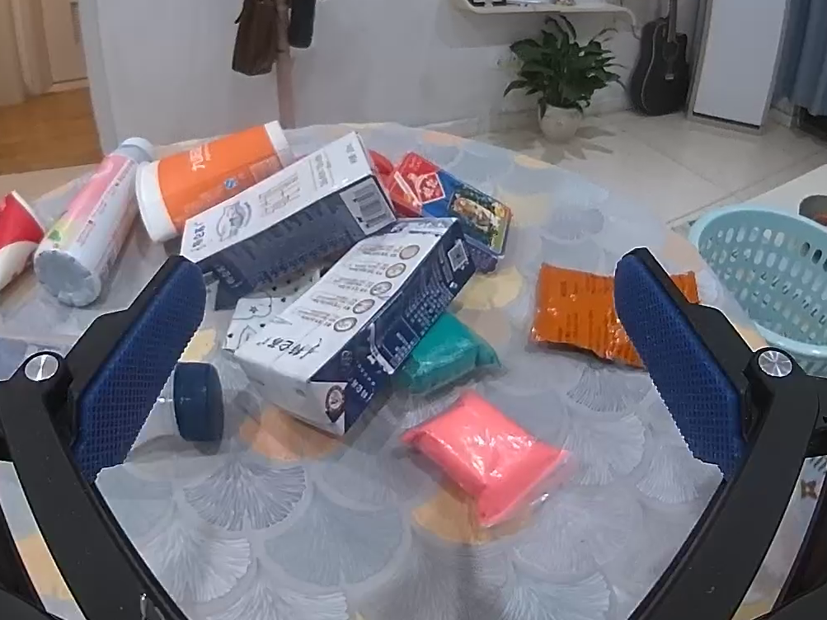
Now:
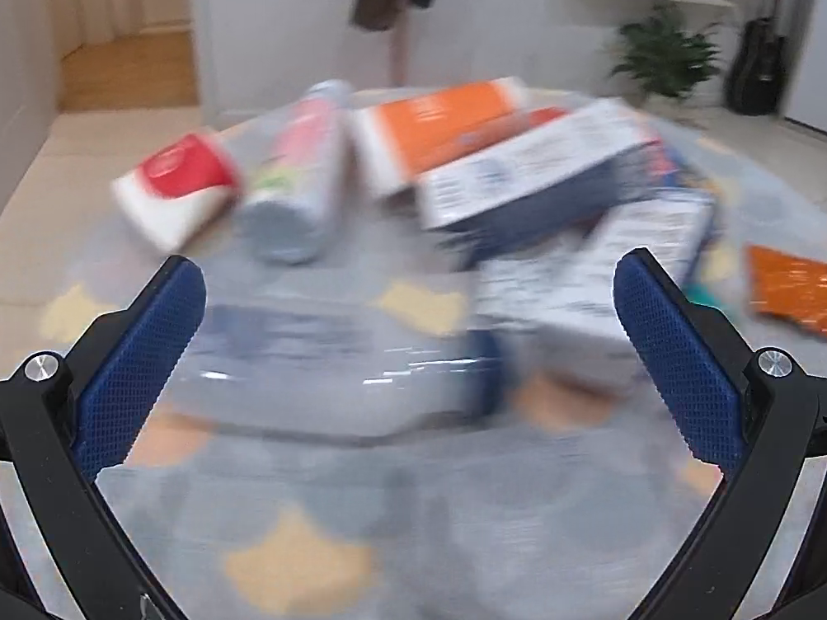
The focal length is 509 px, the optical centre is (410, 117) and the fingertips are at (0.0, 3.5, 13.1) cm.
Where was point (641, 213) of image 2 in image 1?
[375, 247]
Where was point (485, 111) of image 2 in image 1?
[246, 156]
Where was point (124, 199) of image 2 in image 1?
out of view
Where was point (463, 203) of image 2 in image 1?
[201, 247]
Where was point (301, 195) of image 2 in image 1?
[76, 245]
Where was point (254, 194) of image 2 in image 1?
[40, 246]
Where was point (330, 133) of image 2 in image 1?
[116, 186]
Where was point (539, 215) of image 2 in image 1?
[275, 254]
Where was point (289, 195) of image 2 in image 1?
[65, 246]
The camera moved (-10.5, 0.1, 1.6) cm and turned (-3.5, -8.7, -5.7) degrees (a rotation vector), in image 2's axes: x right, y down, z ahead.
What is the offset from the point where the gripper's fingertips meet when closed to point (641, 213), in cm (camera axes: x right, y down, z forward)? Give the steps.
In image 1: (375, 247)
Lens distortion: too large to triangulate
Depth ≈ 24.3 cm
Right of the camera ≈ 12.1 cm
Down from the camera ≈ 5.1 cm
Offset = (right, down, depth) − fingertips = (12.1, 5.1, 24.3) − (0.0, 3.5, 13.1) = (12.1, 1.6, 11.2) cm
Would the fingertips close on that exact spot? no
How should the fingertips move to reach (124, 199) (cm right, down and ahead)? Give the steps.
In image 1: out of view, so can't triangulate
Depth ≈ 27.4 cm
Right of the camera ≈ -17.5 cm
Down from the camera ≈ 5.0 cm
Offset = (right, down, depth) − fingertips = (-17.5, 5.0, 27.4) − (0.0, 3.5, 13.1) = (-17.5, 1.5, 14.3) cm
Would the fingertips close on that exact spot? no
